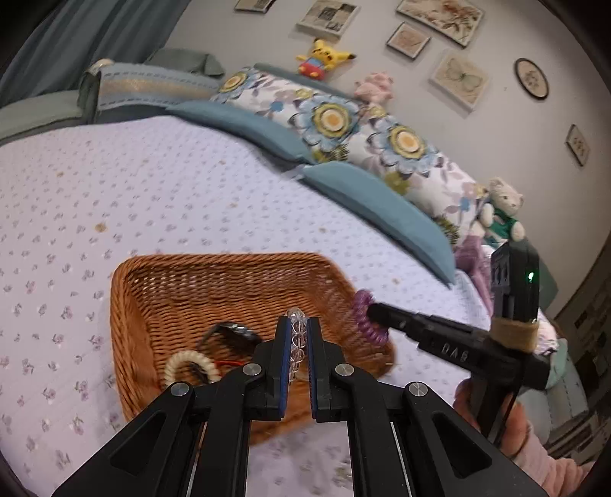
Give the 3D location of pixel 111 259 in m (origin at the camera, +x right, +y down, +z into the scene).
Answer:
(-0.244, -0.003, 0.233)

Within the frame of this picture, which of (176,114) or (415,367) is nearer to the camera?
(415,367)

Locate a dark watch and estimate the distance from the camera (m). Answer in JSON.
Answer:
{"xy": [233, 331], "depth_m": 0.194}

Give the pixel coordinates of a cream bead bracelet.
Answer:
(191, 367)

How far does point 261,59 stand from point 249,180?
112.0cm

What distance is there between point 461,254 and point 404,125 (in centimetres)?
59.5

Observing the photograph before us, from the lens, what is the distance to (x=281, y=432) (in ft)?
0.46

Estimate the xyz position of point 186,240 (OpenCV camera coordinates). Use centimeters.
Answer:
(-17.3, -3.3, 32.8)

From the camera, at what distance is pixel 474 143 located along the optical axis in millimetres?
869

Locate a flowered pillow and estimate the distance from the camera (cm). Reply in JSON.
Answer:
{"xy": [344, 122], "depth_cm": 86.3}

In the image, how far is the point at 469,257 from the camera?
0.76 m

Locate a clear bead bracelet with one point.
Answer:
[298, 337]

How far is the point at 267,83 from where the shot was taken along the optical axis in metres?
0.86

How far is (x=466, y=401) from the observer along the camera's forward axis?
0.464 ft

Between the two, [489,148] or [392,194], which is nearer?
[392,194]

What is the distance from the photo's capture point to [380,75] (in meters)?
0.85

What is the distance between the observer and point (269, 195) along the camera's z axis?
590mm

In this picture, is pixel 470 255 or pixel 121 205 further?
pixel 470 255

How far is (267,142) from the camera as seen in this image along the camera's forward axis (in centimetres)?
68.8

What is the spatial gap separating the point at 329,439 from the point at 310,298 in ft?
0.66

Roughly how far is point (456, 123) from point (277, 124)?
0.92 m
